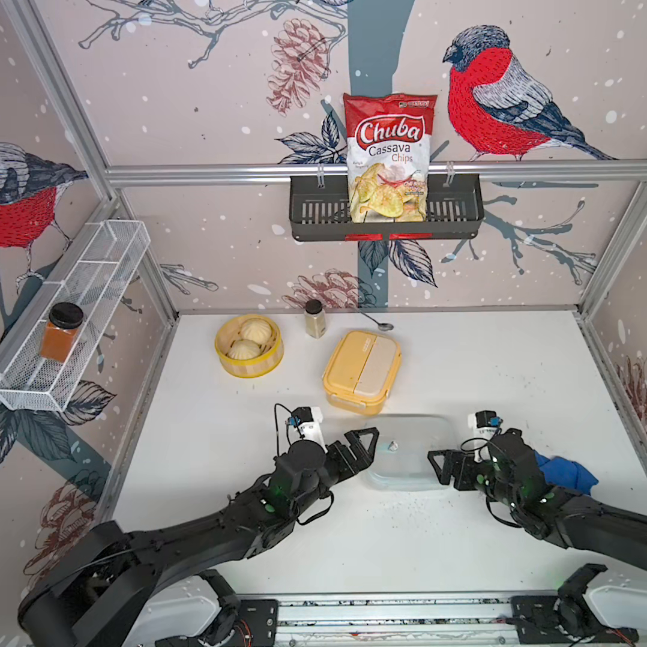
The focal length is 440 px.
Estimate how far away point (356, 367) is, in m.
1.004
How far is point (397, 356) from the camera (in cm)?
104.1
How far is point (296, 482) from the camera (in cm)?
63.0
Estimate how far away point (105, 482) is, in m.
0.968
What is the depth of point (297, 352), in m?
1.175
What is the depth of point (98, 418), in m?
0.952
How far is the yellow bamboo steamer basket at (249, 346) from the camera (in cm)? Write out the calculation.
Actual size ≈ 17.2 cm
Opposite edges: (249, 314), (249, 379)
Size in pixels = 379 − 314 = 65 px
Distance = focal length × actual size / size in pixels = 440 × 17.2 / 65 = 116.4 cm
